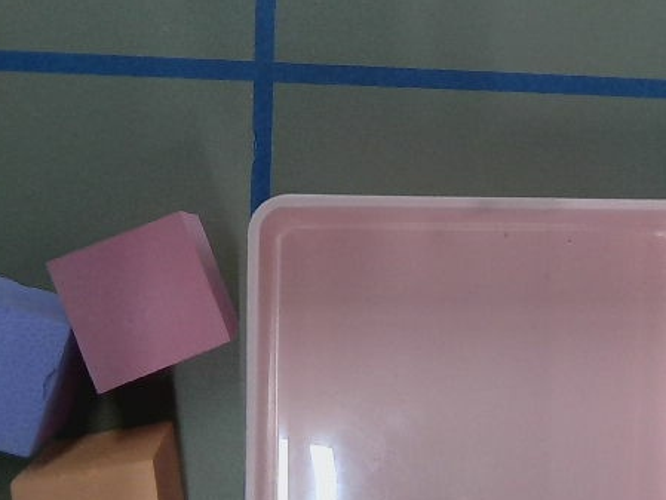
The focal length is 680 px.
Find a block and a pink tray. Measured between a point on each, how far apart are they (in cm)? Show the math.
Block: at (146, 298), depth ≈ 29.1 cm
Pink tray: at (540, 401), depth ≈ 36.5 cm
Offset in the image plane ≈ 19.9 cm
Depth offset = 36.5 - 29.1 = 7.4 cm
Distance = √(offset in the image plane² + depth offset²) = √(19.9² + 7.4²) = 21.2 cm
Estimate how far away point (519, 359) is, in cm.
36.4
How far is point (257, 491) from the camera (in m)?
0.272
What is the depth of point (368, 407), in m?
0.357
